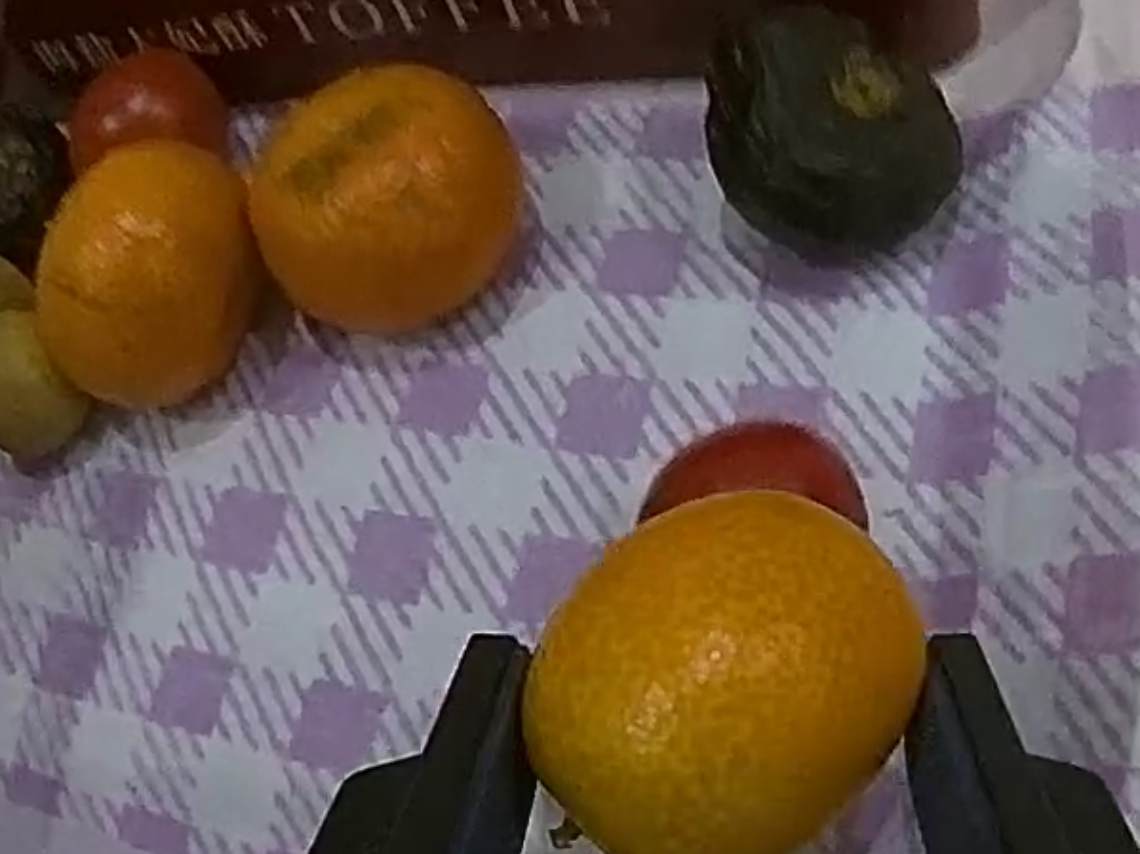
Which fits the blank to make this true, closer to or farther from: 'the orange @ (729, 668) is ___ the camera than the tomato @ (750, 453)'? closer to
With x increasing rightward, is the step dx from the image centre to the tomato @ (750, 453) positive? yes
